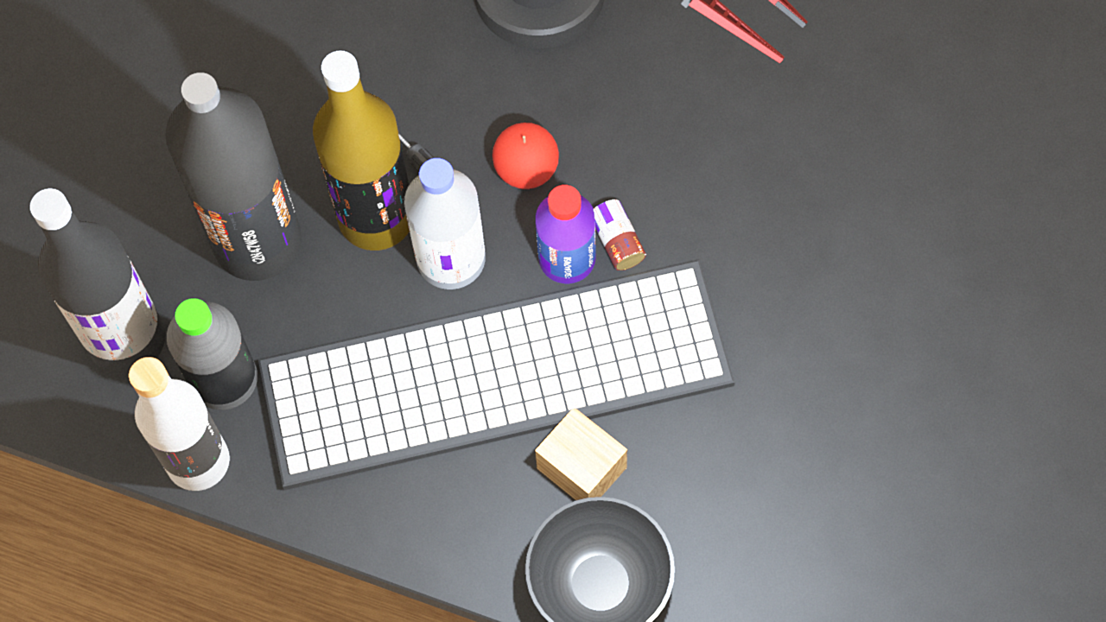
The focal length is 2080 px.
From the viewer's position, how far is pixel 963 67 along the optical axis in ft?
6.869

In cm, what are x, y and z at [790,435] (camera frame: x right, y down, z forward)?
(22.3, 11.7, 195.0)

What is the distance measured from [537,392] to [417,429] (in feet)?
0.387

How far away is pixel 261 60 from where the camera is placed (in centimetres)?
211.7

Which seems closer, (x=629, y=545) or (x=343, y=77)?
(x=343, y=77)

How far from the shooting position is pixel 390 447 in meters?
1.938

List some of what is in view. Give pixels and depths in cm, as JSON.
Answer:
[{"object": "bottle", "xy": [361, 158], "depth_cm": 185.6}]

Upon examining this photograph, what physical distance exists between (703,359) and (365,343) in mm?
323

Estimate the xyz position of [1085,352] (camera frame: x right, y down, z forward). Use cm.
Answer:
(50.6, 3.9, 197.5)

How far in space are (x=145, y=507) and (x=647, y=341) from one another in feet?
2.900

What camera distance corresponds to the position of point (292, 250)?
6.611ft

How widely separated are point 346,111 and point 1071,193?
726mm

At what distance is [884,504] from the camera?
1923 mm

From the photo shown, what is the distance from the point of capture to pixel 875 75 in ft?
6.866

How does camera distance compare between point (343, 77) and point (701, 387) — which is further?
point (701, 387)

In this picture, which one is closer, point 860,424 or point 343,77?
point 343,77

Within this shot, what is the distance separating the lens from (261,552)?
256.1 cm

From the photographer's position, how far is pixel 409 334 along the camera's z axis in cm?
198.0
